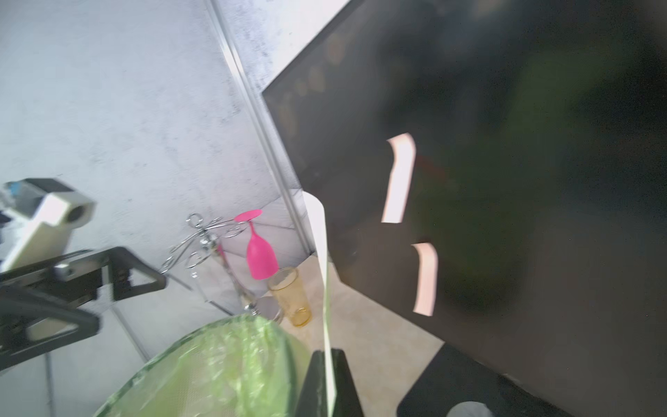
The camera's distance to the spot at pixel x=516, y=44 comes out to 12 centimeters.
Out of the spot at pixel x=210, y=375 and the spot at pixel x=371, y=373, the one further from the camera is the spot at pixel x=371, y=373.
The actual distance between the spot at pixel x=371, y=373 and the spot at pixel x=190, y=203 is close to 58 centimeters.
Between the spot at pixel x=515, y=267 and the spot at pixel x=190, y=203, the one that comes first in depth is the spot at pixel x=515, y=267.
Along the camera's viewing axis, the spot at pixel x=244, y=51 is 62 centimeters out.
